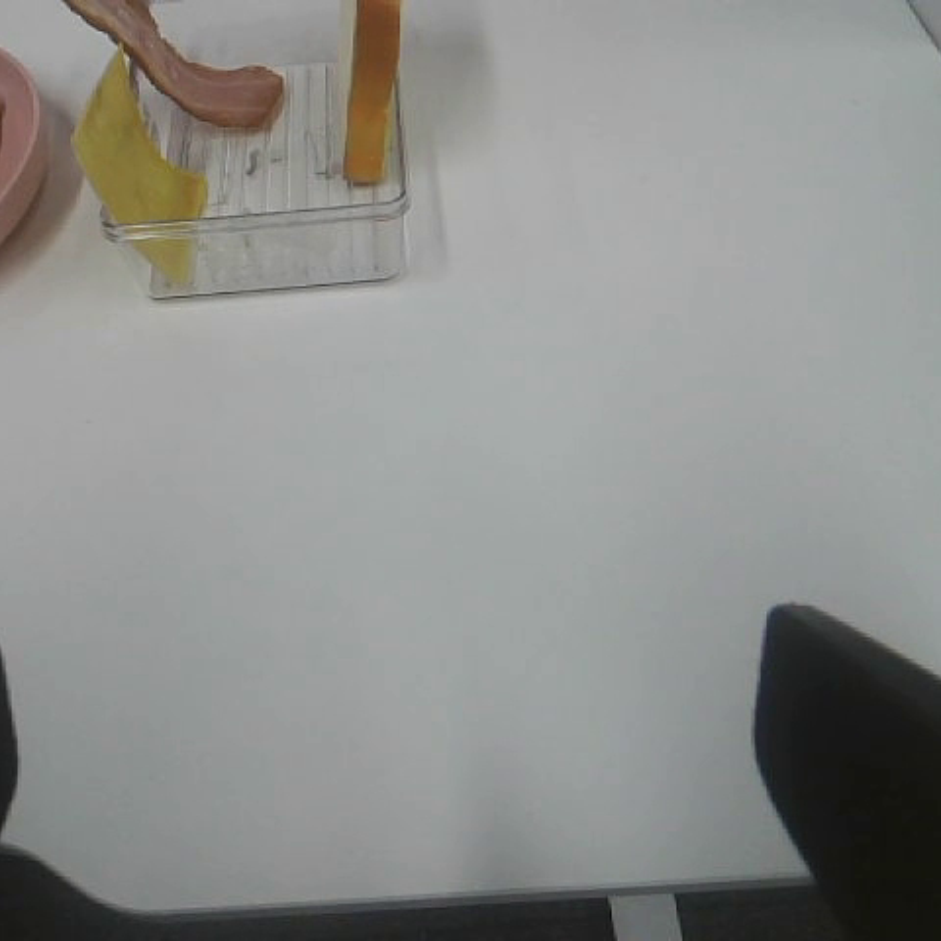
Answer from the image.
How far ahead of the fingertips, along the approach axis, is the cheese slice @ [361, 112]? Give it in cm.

about 37.4 cm

